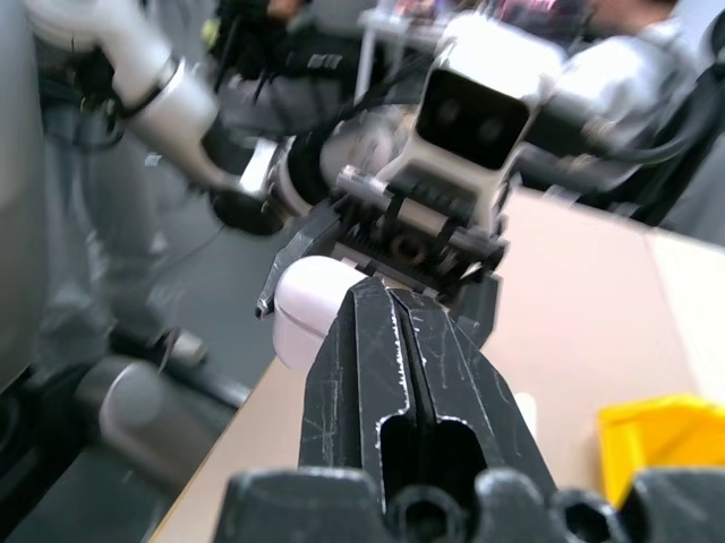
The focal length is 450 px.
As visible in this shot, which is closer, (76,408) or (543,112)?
(543,112)

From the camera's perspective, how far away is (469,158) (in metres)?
0.174

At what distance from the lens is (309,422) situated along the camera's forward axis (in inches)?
2.43

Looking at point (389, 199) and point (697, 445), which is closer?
point (389, 199)

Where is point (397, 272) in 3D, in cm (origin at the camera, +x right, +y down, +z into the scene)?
(1.7, 0.1, 18.8)

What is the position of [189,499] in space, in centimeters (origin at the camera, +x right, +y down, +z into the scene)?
(-10.6, 14.6, 28.4)

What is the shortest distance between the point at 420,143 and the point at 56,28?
240mm

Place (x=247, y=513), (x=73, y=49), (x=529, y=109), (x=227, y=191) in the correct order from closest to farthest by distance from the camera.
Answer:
(x=247, y=513) < (x=529, y=109) < (x=73, y=49) < (x=227, y=191)

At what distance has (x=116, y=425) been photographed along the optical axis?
0.438 metres

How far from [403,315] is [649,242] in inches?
28.93

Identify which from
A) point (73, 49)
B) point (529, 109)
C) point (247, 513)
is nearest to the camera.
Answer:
point (247, 513)

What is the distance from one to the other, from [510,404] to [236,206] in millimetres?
329

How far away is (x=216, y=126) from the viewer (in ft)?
1.104

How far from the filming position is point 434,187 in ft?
0.588

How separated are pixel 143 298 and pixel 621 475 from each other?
88.3 cm

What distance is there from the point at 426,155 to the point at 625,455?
248mm

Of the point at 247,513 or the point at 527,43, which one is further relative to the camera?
the point at 527,43

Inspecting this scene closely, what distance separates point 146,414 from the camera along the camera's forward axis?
0.455 meters

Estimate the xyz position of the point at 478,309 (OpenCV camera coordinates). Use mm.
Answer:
(48, 15, 175)

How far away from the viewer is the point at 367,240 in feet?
0.631

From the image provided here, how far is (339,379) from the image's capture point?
0.066 metres

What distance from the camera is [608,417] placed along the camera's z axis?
310 millimetres

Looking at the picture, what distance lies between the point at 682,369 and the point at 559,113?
41.9 centimetres
